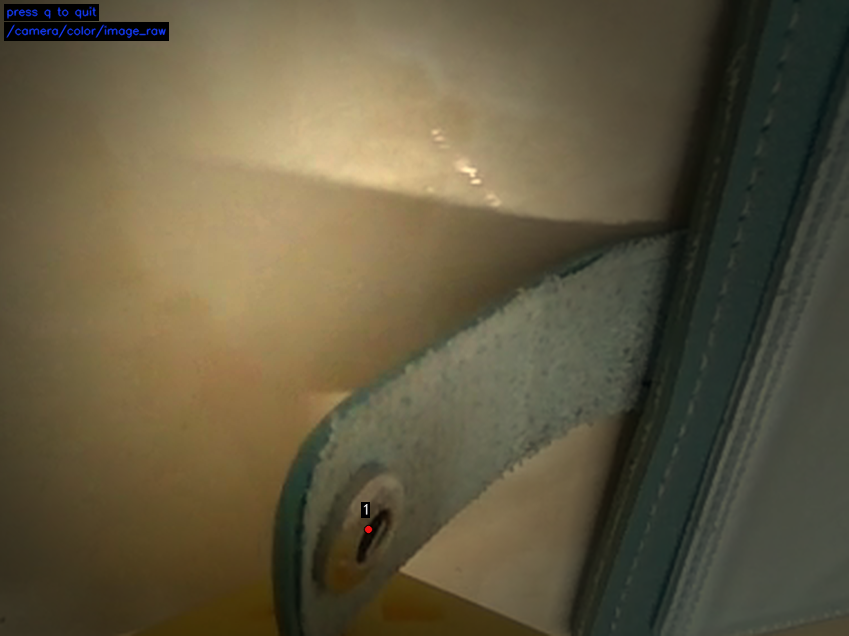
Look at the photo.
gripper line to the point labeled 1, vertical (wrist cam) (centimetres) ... up by 2.0
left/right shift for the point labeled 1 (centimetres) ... right by 0.2
